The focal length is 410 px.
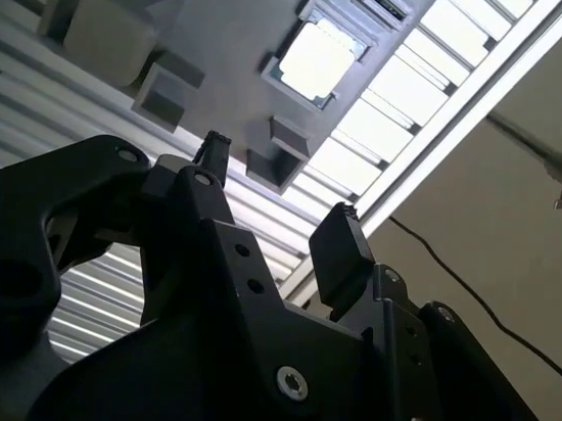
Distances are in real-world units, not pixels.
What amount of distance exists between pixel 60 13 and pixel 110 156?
0.203 metres

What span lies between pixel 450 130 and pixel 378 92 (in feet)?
0.232

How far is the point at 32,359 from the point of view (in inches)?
2.39

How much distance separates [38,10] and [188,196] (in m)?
0.264

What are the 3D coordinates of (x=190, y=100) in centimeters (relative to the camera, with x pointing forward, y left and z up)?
(30.6, 7.0, 8.5)

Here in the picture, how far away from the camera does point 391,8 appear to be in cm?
25.6

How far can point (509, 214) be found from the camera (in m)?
1.367

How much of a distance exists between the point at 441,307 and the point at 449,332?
0.012 metres

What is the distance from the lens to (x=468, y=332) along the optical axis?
0.362ft

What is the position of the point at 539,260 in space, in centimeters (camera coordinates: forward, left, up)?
(147.6, -92.3, -17.7)

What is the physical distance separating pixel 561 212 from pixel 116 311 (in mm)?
1453

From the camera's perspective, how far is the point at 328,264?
0.141 meters

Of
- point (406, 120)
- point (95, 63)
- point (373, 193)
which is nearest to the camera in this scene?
point (95, 63)

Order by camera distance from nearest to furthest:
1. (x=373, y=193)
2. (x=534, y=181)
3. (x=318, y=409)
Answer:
(x=318, y=409), (x=373, y=193), (x=534, y=181)

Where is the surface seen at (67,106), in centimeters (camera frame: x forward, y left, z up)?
(30.8, 16.8, 8.2)

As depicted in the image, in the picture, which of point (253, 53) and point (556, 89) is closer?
point (253, 53)

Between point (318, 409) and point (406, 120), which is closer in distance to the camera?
point (318, 409)

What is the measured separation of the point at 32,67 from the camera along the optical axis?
290 millimetres

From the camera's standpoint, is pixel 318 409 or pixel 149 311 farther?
pixel 149 311

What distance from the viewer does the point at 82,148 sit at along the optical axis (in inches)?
3.75

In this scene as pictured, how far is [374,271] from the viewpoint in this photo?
0.121m

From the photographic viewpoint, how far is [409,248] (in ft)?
4.743

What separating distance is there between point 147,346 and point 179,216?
0.039m
